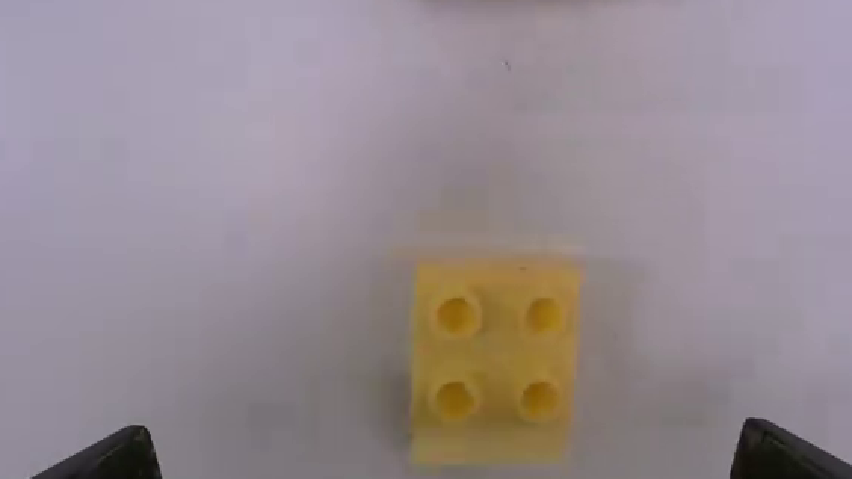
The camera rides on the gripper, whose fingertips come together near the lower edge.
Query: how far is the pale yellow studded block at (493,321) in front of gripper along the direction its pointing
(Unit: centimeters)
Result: 3 centimetres
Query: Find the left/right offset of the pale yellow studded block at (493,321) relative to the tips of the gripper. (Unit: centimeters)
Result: Right by 1 centimetre
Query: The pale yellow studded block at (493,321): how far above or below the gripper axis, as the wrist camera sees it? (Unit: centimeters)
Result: Up by 1 centimetre
